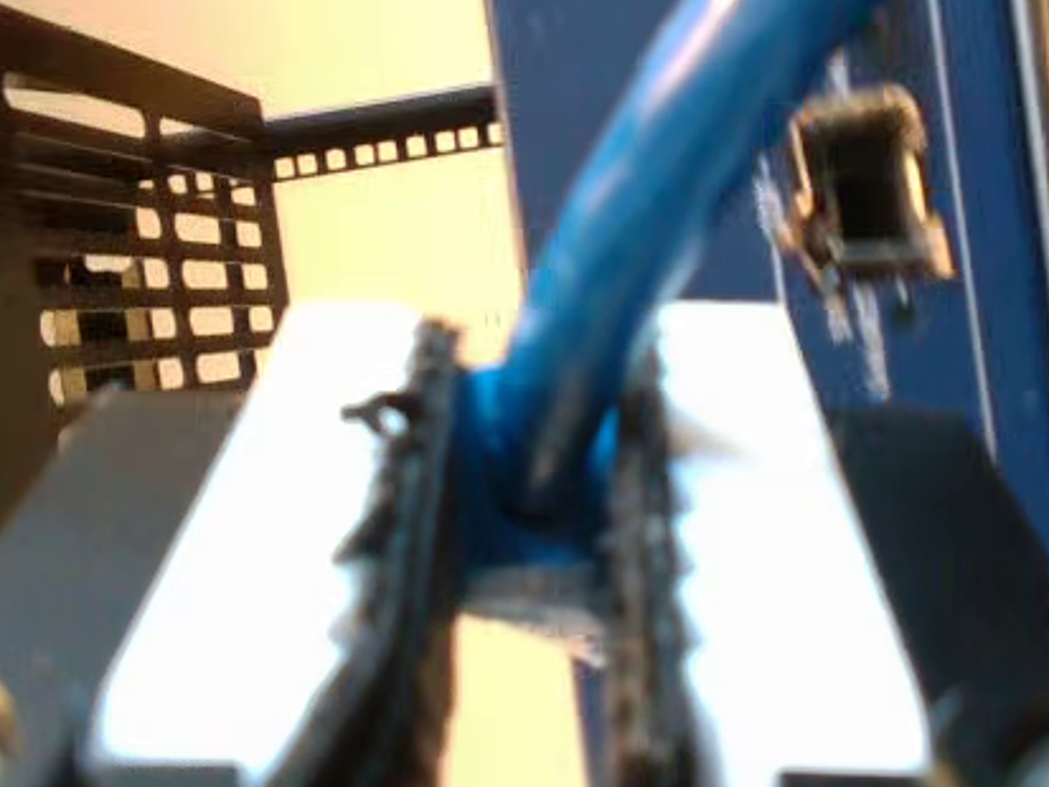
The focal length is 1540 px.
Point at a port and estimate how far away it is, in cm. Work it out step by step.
Position in the image: (867, 222)
Edge pixels: (842, 97), (878, 276)
Span in the image = sqrt((878 - 842)^2 + (276 - 97)^2) = 183 px
Real span ≈ 1.6 cm
Depth = focal length * real span / span in the image = 1540 * 1.6 / 183 = 13.5 cm
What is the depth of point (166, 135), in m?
0.513
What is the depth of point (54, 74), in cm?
42.1
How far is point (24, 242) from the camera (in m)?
0.384
